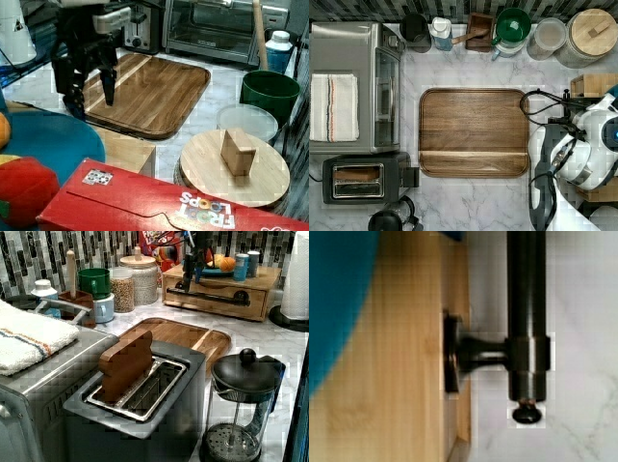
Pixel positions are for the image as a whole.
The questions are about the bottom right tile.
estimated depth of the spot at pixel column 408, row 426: 16.3 cm
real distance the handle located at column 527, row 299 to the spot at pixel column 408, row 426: 8.7 cm
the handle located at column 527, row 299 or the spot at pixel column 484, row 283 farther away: the spot at pixel column 484, row 283
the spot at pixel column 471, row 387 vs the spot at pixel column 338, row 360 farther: the spot at pixel column 471, row 387
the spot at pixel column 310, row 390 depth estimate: 14.5 cm
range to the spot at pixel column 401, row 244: 15.7 cm
